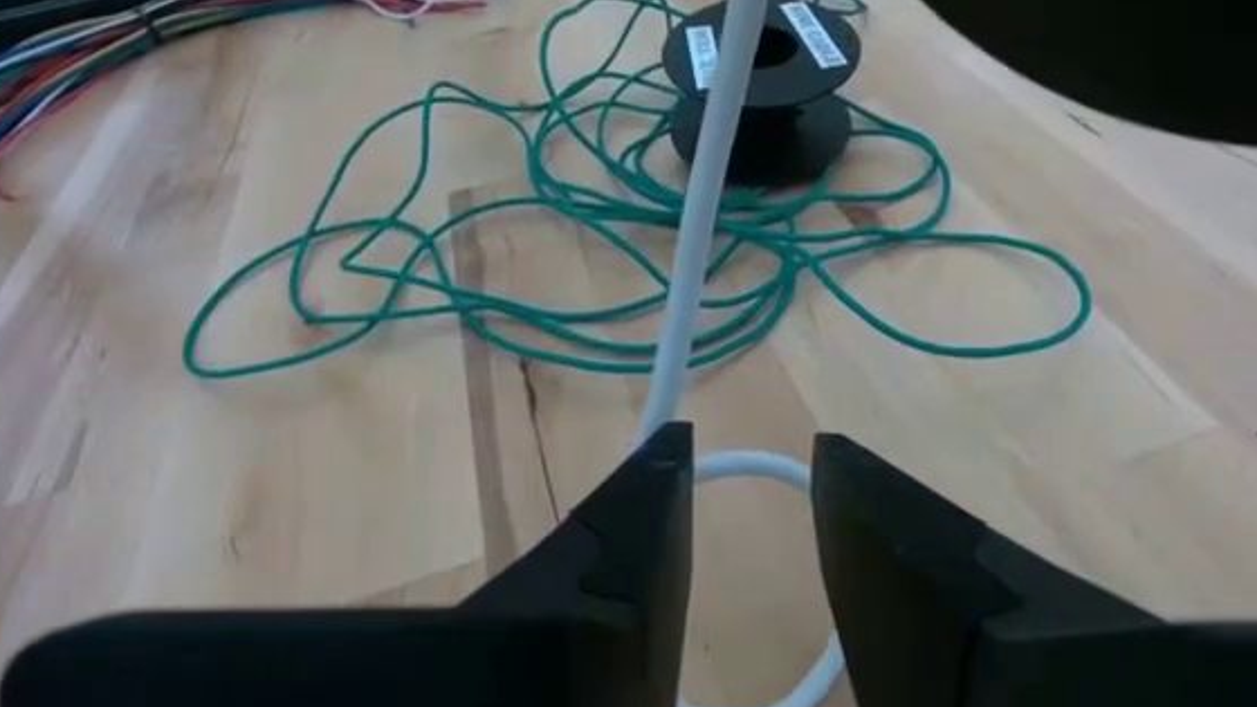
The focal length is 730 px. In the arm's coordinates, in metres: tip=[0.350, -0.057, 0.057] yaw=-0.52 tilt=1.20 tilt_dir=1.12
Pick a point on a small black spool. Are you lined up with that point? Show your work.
Small black spool: at (791, 138)
Going straight down, the gripper lands at: (788, 640)
Offset right in the image ≈ 0.019 m
Offset up in the image ≈ 0.171 m
Image right, in the arm's axes = (cos(yaw), sin(yaw)) = (cos(-0.52), sin(-0.52)) = (0.868, -0.497)
Image up, in the arm's axes = (-sin(yaw), cos(yaw)) = (0.497, 0.868)
Move = offset right × image right + offset up × image up = 0.019 × (0.868, -0.497) + 0.171 × (0.497, 0.868) = (0.101, 0.139) m
Goal = tip + move = (0.350, -0.057) + (0.101, 0.139) = (0.451, 0.082) m
Distance to move = √(0.101² + 0.139²) = 0.172 m
Lined up (within 0.02 m)? 0.172 ≥ 0.02, so no
